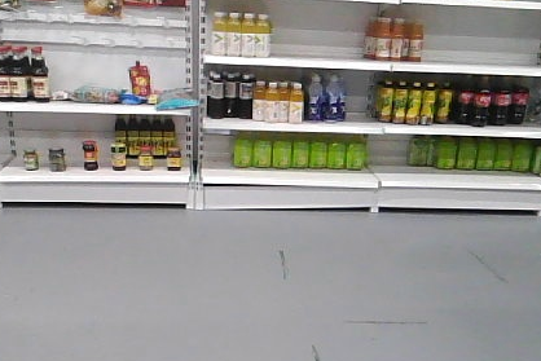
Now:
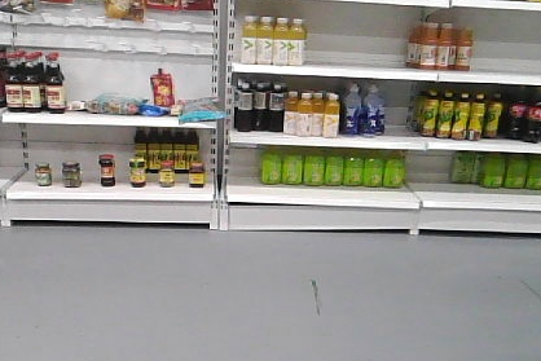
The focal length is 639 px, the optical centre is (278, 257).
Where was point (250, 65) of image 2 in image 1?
[220, 57]
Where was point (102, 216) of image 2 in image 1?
[86, 198]
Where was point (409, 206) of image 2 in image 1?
[369, 186]
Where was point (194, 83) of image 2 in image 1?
[170, 74]
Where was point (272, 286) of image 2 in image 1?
[243, 256]
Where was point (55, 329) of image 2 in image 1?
[48, 292]
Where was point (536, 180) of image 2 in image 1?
[485, 161]
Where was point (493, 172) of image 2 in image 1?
[446, 155]
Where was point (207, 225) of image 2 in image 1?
[184, 205]
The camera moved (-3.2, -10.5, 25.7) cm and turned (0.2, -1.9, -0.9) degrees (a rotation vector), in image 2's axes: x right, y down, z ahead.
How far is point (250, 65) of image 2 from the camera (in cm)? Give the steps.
Same point in image 1: (220, 57)
Lens distortion: small
Without the rotation = (220, 57) rotated by (-0.2, 1.9, 0.9) degrees = (244, 59)
Parallax in x = 244 − 250 = -6 px, too small to triangulate
Depth ≈ 268.4 cm
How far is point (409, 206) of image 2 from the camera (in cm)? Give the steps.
Same point in image 1: (369, 186)
Lens distortion: small
Without the rotation = (369, 186) rotated by (-0.2, 1.9, 0.9) degrees = (392, 189)
Parallax in x = 392 − 409 = -17 px
Pixels from centre = 392 − 278 = 114 px
Depth = (focal length × move right − pixels from centre × move ahead) ÷ parallax = (639 × (-3.2) − 114 × 25.7) ÷ (-17) = (-2044.8 − 2929.8) ÷ (-17) = -4974.6 ÷ (-17) = 292.6 cm
